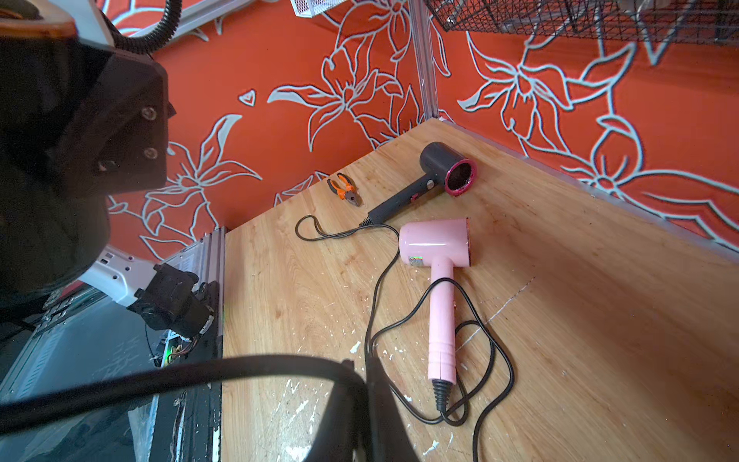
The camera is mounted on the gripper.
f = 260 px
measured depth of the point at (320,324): 17.9 in
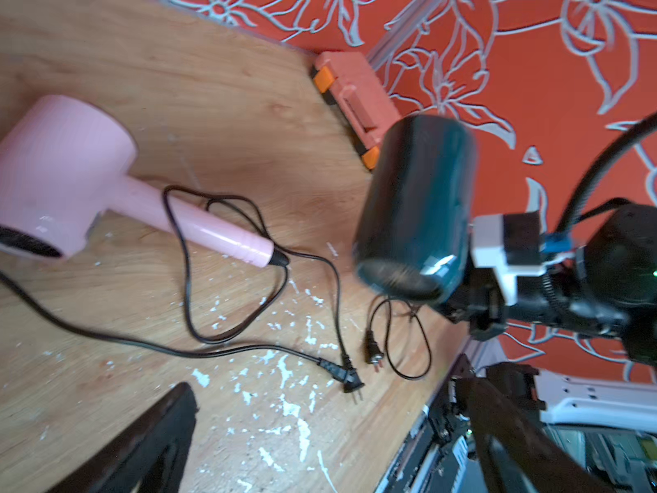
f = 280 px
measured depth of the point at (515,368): 18.9 in
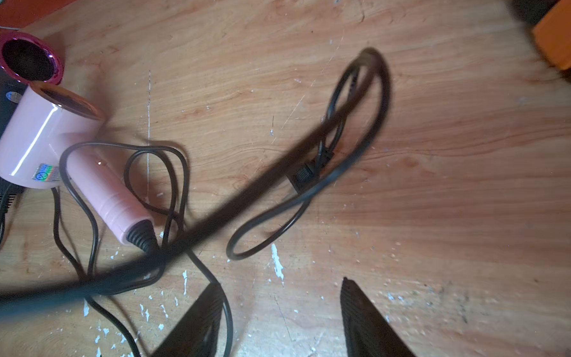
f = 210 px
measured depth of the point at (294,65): 8.6 in
